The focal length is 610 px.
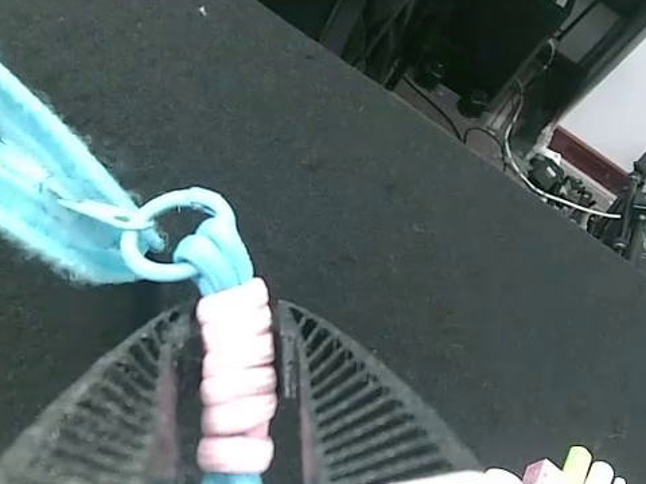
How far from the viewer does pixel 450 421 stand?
334mm

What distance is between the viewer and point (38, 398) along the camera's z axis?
0.872 feet

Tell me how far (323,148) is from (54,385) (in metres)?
0.220

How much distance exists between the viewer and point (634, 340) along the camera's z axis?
1.342ft

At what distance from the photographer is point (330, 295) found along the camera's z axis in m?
0.348

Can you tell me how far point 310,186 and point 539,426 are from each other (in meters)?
0.193

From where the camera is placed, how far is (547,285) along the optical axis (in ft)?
1.339

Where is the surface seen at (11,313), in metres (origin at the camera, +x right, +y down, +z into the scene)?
(-0.145, 0.034, 0.280)

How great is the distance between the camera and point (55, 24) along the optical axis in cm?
38.5

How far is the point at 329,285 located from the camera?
0.350 metres

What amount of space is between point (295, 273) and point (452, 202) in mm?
135

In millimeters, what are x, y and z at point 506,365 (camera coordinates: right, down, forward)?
(108, 72, 365)

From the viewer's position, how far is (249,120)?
39.6 centimetres

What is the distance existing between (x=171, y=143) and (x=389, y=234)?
0.147m

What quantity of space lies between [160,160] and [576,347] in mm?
281

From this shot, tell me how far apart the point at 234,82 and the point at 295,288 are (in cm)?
15.8

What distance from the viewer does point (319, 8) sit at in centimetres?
77.0

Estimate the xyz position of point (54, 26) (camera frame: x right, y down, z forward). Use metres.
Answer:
(-0.174, -0.140, 0.384)
